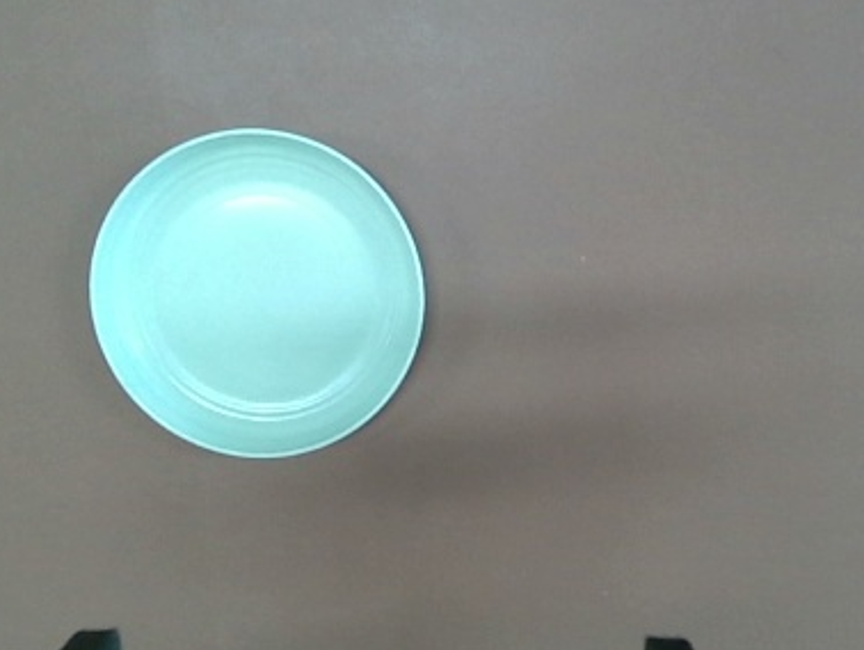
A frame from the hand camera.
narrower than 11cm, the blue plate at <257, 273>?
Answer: no
